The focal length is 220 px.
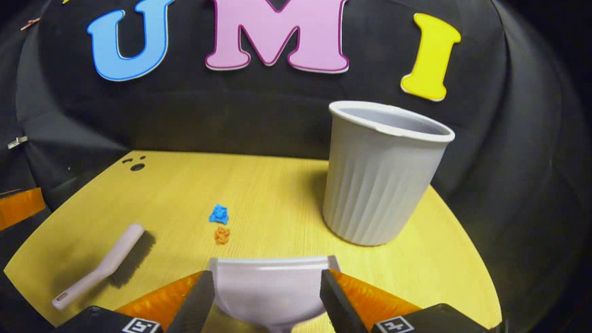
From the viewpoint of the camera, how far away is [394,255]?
0.348 m

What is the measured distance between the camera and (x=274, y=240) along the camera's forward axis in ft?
1.207

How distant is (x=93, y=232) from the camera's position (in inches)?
11.32

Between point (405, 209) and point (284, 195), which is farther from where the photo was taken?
point (284, 195)

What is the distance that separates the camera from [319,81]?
1.788ft

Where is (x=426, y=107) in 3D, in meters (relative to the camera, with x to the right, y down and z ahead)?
(0.420, -0.217, 0.581)

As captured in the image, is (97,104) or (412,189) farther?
(97,104)

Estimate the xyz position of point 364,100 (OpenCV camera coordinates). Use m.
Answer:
(0.199, -0.215, 0.581)

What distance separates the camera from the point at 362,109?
1.398ft

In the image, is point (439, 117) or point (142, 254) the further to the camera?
point (439, 117)

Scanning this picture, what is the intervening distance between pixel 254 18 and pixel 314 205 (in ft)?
1.778

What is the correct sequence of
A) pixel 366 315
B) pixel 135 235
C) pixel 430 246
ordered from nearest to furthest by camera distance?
pixel 366 315 → pixel 135 235 → pixel 430 246

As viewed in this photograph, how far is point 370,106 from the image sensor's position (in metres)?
0.437

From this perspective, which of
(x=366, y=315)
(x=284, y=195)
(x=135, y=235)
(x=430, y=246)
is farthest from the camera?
(x=284, y=195)

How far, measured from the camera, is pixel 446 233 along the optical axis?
1.320 ft

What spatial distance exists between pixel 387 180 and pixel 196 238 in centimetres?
34.1

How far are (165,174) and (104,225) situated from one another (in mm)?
252

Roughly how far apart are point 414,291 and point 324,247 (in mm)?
193

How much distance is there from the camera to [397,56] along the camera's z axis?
0.492 metres

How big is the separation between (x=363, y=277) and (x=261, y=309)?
0.173 metres

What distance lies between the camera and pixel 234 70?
0.512m

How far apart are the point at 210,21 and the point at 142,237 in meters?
0.597

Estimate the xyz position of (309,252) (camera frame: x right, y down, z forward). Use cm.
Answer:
(2.7, 16.8, 34.9)
